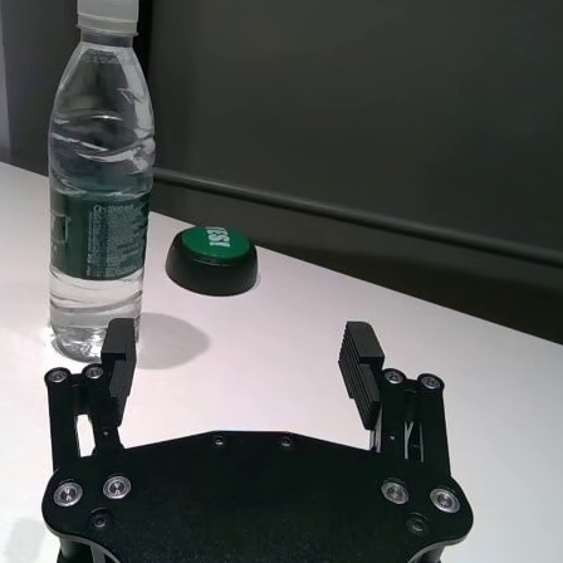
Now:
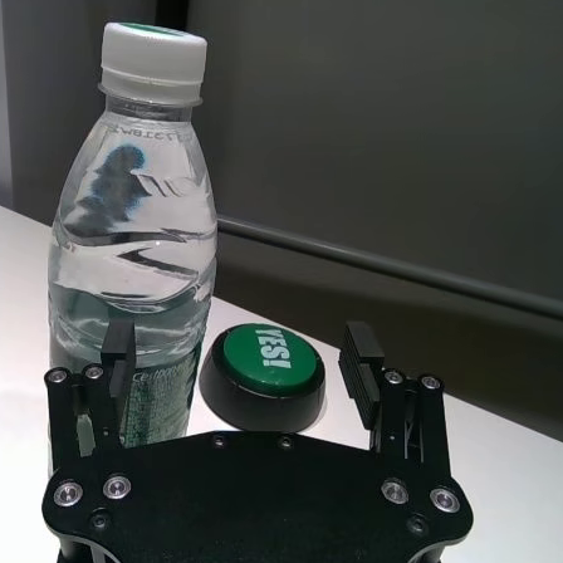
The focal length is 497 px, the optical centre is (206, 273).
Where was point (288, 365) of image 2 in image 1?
[228, 245]
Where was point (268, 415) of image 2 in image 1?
[214, 280]
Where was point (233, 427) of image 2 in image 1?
[190, 293]
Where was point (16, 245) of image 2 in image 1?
[18, 187]
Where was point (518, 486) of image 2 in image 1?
[397, 323]
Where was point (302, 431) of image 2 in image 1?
[241, 295]
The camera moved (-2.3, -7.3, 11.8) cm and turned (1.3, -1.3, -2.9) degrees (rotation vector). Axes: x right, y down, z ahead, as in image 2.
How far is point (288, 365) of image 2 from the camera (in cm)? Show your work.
Match in image 1: (228, 245)
Lens distortion: small
Without the rotation = (228, 245) rotated by (-1.3, 1.3, 2.9) degrees = (240, 258)
Shift in y = 258 − 365 = -107 px
Pixels from centre = 258 − 273 = -15 px
Depth = (focal length × move down − pixels from centre × move ahead) ÷ shift = (497 × (-7.3) − (-15) × 11.8) ÷ (-107) = (-3628.1 − (-177)) ÷ (-107) = -3451.1 ÷ (-107) = 32.3 cm
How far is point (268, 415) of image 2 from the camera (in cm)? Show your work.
Match in image 1: (214, 280)
Lens distortion: small
Without the rotation = (214, 280) rotated by (-1.3, 1.3, 2.9) degrees = (225, 292)
Shift in y = 292 − 415 = -123 px
Pixels from centre = 292 − 273 = 19 px
Depth = (focal length × move down − pixels from centre × move ahead) ÷ shift = (497 × (-7.3) − 19 × 11.8) ÷ (-123) = (-3628.1 − 224.2) ÷ (-123) = -3852.3 ÷ (-123) = 31.3 cm
